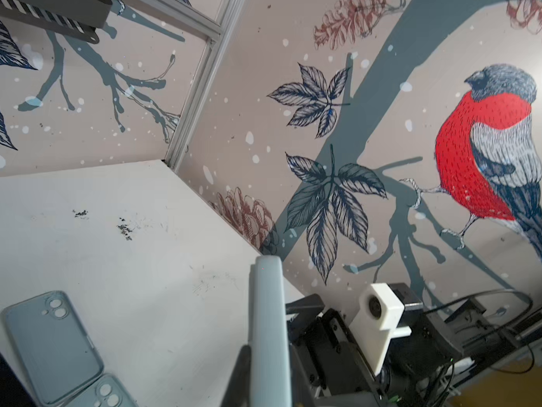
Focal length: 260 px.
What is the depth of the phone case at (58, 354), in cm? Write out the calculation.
Real span ≈ 15.0 cm
Opposite edges: (33, 297), (75, 392)
Span in the image = √((75 − 33)² + (392 − 297)²) = 104 px
Distance from the camera = focal length × real span / span in the image = 260 × 15.0 / 104 = 37.5 cm
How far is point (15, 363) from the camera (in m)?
0.340
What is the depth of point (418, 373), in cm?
29.3
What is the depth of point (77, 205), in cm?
57.5
